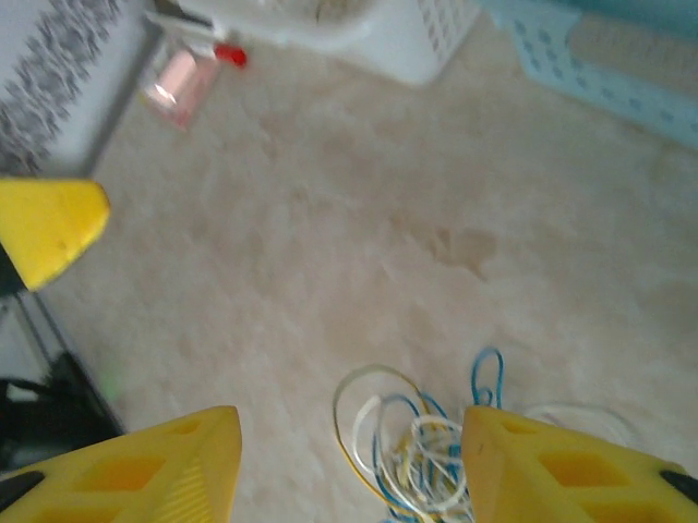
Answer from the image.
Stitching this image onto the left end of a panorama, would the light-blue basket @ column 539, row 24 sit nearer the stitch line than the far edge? Yes.
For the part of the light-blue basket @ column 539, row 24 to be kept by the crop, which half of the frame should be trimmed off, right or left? Left.
